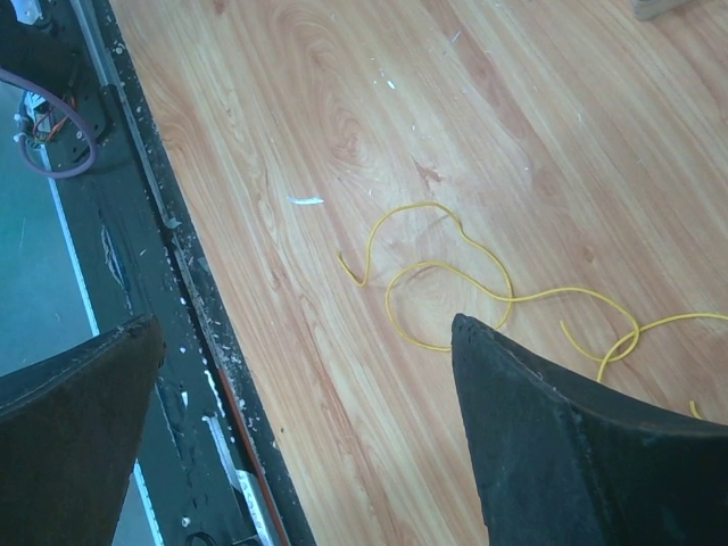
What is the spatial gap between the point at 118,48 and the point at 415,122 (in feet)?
1.162

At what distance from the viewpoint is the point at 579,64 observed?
0.302 metres

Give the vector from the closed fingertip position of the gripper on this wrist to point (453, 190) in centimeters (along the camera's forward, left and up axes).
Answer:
(18.3, -7.8, 7.2)

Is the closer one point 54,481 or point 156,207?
point 54,481

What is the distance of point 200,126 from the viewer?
1.419 feet

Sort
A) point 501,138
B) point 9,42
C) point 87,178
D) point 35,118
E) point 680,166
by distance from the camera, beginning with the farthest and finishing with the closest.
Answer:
point 35,118 > point 87,178 > point 9,42 > point 501,138 > point 680,166

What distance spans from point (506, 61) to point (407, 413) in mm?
240

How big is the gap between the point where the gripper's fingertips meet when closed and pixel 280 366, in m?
0.248

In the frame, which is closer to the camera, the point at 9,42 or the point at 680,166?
the point at 680,166

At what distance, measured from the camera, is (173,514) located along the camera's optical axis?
0.418 m

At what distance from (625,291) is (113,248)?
17.26 inches

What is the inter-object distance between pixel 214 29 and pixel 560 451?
1.512ft

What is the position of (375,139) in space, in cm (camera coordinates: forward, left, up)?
(35.7, -0.8, 9.7)

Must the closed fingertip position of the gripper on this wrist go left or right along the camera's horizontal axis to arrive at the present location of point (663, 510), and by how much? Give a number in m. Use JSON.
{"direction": "right", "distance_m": 0.054}

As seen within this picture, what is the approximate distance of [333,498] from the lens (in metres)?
0.360

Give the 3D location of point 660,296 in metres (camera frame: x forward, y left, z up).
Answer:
(0.280, -0.161, -0.013)

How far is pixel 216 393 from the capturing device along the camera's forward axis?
41.0cm

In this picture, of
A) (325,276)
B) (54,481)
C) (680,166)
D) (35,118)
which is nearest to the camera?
(54,481)

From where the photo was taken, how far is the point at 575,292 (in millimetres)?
298

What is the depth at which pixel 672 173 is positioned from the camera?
0.920 ft

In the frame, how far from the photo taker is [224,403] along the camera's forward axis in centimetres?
40.9

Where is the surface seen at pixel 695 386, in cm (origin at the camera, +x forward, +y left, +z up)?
(27.2, -17.4, -6.0)

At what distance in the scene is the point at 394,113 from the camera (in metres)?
0.351

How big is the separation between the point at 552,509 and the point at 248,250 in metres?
0.348

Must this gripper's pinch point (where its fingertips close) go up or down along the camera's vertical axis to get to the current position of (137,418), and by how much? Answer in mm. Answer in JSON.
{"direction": "down", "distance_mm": 22}

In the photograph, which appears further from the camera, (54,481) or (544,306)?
(544,306)

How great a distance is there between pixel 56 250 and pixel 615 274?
1.749 feet
